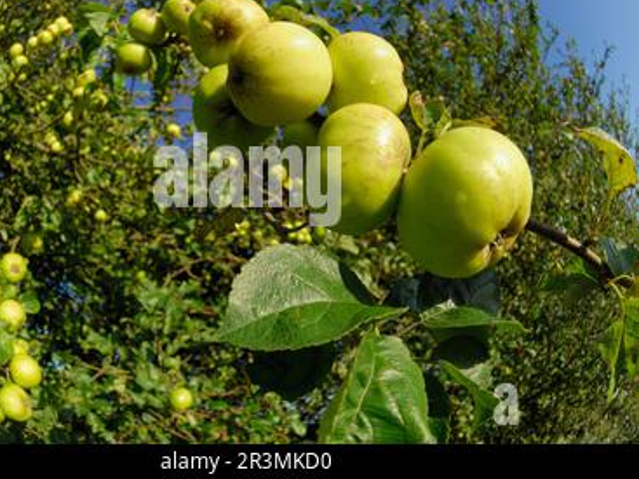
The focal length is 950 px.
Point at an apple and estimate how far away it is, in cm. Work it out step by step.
Pixel: (464, 202)
Opposite edges: (429, 270), (500, 134)
Span in the image = √((500 - 429)² + (270 - 134)²) = 153 px
True span ≈ 6.6 cm
Depth = focal length · true span / span in the image = 950 · 6.6 / 153 = 41.0 cm
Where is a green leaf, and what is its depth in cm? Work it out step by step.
Pixel: (296, 302)
Opposite edges: (227, 309), (403, 309)
Span in the image = 403 - 227 = 176 px
True span ≈ 7.0 cm
Depth = focal length · true span / span in the image = 950 · 7.0 / 176 = 37.8 cm
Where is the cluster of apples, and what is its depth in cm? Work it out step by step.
Pixel: (347, 117)
Opposite edges: (166, 2), (514, 239)
Span in the image = √((514 - 166)² + (239 - 2)²) = 421 px
True span ≈ 19.0 cm
Depth = focal length · true span / span in the image = 950 · 19.0 / 421 = 42.9 cm
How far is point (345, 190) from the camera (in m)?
0.41
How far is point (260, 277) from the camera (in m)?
0.38
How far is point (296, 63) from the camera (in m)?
0.43
